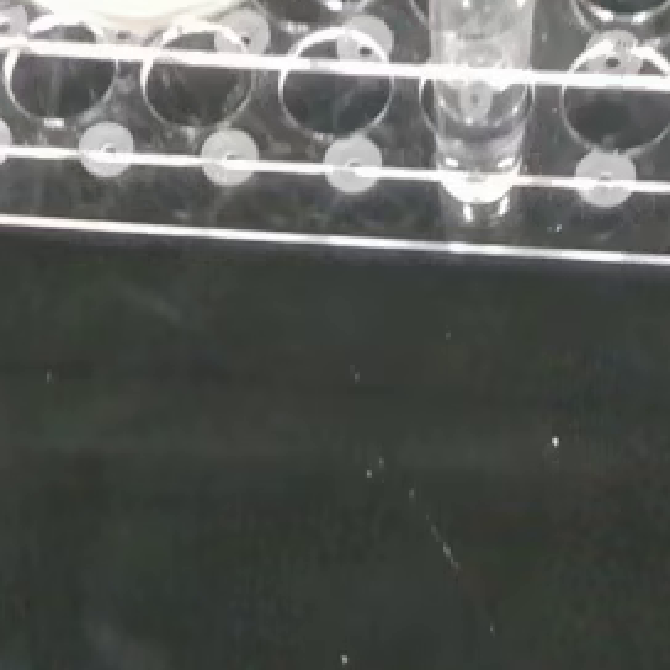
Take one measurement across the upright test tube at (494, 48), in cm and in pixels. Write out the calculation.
Real size ≈ 1.5 cm
Edge pixels: (432, 48), (530, 48)
Size in the image = 530 - 432 = 98 px
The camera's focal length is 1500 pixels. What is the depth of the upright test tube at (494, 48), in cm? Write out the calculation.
Distance = focal length * real size / size in the image = 1500 * 1.5 / 98 = 23.0 cm
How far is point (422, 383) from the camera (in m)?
0.281
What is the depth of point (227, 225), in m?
0.290
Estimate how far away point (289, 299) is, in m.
0.286
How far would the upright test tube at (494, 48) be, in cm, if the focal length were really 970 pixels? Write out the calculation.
Distance = focal length * real size / size in the image = 970 * 1.5 / 98 = 14.8 cm
